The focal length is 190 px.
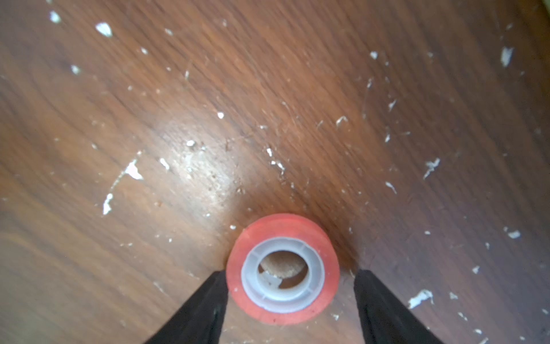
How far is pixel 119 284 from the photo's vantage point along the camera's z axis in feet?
0.327

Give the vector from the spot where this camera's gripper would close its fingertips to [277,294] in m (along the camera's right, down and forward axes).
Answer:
(-0.009, 0.007, 0.004)

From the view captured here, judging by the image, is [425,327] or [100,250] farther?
[100,250]

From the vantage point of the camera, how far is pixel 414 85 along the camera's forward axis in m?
0.085

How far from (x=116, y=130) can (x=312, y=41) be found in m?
0.093

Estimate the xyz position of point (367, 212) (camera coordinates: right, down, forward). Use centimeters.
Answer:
(4.1, 1.8, 9.5)

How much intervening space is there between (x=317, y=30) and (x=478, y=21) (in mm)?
68

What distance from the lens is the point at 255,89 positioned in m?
0.083

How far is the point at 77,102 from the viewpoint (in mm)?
82

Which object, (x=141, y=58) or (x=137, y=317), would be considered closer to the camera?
(x=141, y=58)

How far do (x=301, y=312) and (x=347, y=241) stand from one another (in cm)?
4.0

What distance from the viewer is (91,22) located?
0.252ft

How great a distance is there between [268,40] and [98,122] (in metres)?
0.081

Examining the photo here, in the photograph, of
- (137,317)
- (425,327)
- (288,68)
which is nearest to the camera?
(425,327)

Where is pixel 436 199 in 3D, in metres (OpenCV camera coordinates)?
(0.075, 0.012, 0.095)

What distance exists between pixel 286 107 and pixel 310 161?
2.5 cm

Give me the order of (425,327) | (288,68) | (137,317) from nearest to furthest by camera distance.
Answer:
(425,327) < (288,68) < (137,317)

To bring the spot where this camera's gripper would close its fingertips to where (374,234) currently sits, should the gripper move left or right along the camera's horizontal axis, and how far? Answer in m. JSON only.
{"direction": "right", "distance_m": 0.041}

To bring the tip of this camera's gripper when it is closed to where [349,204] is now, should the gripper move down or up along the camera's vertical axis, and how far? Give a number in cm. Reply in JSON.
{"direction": "up", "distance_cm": 3.7}

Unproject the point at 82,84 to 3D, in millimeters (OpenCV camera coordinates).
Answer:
(-85, -35, 81)

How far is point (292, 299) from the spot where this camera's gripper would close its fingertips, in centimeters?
1.0

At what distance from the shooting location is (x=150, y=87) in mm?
82

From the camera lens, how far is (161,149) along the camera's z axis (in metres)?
0.087

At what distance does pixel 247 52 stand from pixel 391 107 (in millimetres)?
67

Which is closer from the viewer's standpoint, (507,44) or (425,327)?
(425,327)

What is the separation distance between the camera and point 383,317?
0.225ft

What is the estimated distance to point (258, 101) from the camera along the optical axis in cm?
8.4
